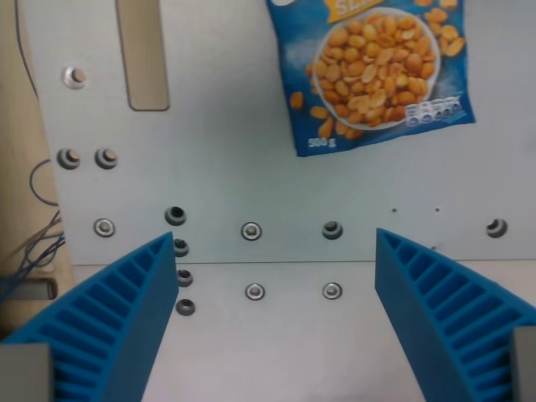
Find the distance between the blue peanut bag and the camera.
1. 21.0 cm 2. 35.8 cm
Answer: 2
